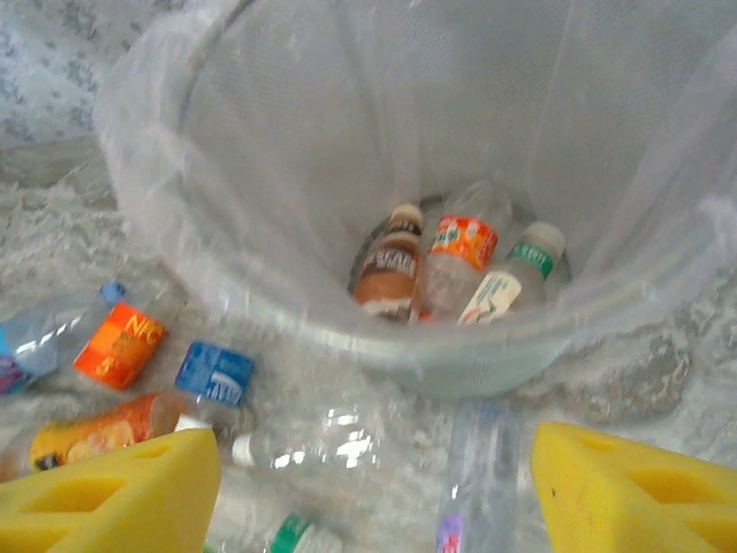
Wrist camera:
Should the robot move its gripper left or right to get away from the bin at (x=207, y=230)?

right

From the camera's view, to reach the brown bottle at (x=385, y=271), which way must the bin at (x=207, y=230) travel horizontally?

right

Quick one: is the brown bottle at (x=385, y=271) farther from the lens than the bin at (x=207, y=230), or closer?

farther

